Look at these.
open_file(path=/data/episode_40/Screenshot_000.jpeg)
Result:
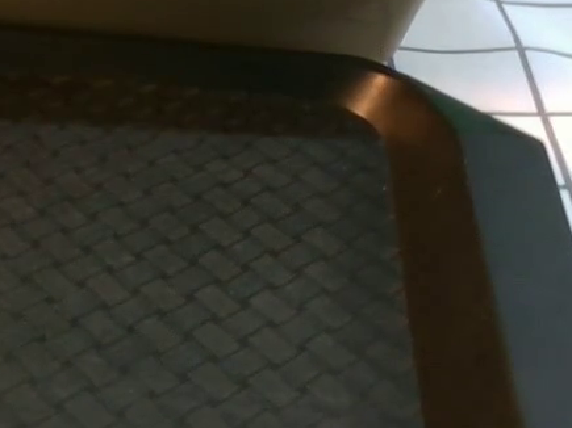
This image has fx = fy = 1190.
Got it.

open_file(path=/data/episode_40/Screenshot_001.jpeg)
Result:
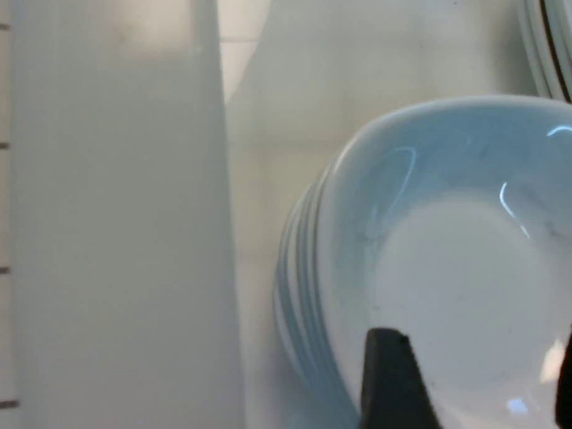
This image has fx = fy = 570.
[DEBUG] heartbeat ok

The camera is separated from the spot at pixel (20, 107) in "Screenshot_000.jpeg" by thirty-nine centimetres.
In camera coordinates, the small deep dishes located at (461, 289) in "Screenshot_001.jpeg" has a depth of nineteen centimetres.
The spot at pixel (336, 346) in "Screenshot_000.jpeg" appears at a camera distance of thirty-three centimetres.
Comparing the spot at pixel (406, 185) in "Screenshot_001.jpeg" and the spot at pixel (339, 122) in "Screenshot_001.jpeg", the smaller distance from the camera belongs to the spot at pixel (406, 185) in "Screenshot_001.jpeg".
